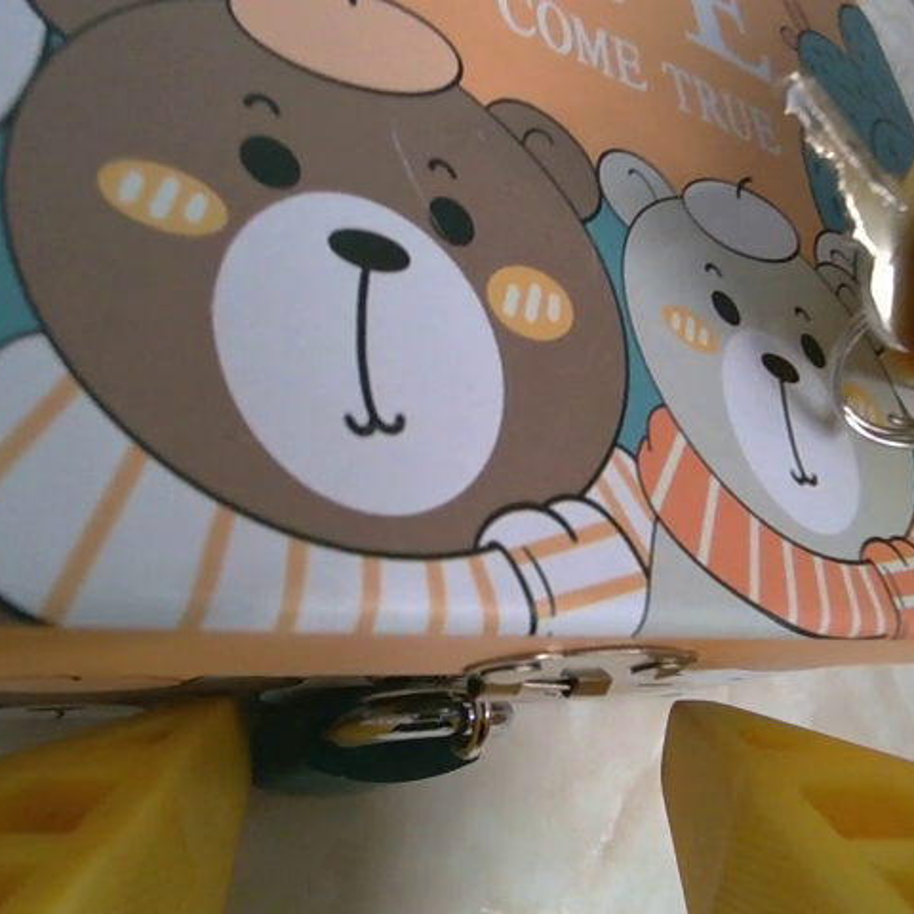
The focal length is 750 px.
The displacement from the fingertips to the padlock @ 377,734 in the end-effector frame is 0.9cm to the left, 0.6cm up and 0.6cm back.
